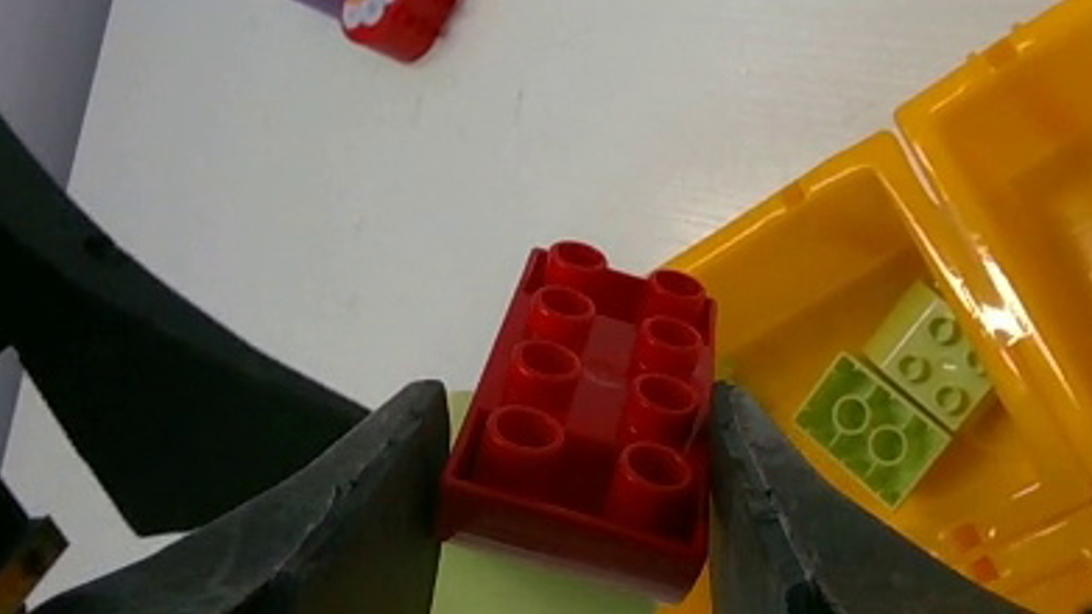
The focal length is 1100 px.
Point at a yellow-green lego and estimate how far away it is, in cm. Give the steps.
Pixel: (923, 350)
Opposite edges: (889, 315), (984, 402)
Size in pixels = √((984 - 889)² + (402 - 315)²) = 129 px
True size ≈ 4.4 cm
Depth = focal length × true size / size in pixels = 1100 × 4.4 / 129 = 37.5 cm
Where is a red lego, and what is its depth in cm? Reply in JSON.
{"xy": [576, 473], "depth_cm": 13.6}
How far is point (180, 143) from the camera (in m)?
0.653
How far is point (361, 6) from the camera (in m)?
0.529
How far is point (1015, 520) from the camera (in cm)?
28.3
